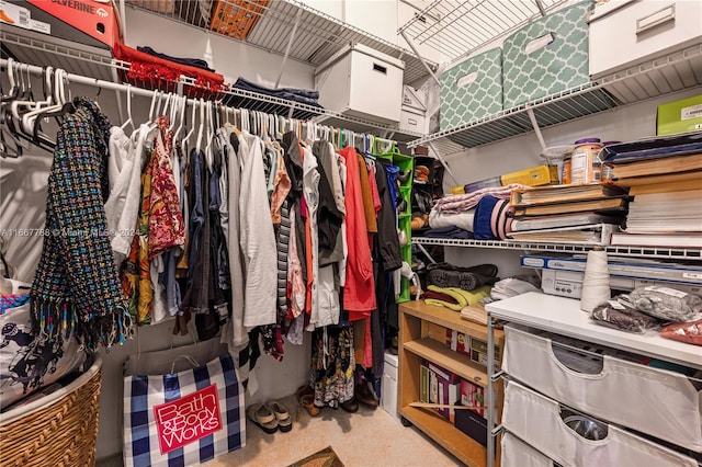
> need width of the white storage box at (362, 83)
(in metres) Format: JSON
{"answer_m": 0.292}
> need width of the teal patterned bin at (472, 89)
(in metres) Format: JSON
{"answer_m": 0.259}
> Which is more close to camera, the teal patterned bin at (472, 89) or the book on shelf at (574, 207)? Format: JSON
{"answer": "book on shelf"}
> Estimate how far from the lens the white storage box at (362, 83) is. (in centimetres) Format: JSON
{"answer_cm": 147.9}
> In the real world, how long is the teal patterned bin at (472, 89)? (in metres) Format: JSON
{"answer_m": 0.384}
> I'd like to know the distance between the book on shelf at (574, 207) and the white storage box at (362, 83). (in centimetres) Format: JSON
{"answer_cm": 91.6}
